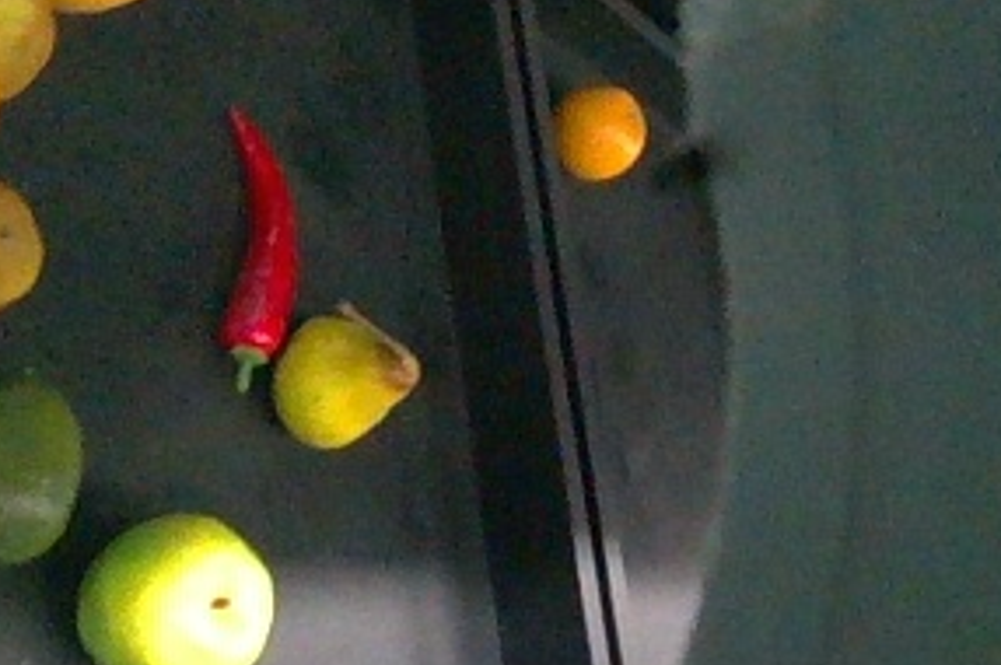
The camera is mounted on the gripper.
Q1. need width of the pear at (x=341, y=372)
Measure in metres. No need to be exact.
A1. 0.07 metres

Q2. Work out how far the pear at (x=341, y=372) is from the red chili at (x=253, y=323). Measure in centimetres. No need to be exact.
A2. 5 centimetres

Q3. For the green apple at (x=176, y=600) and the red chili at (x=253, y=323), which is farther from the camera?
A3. The red chili

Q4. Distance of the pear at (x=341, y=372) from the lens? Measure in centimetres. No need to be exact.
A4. 73 centimetres

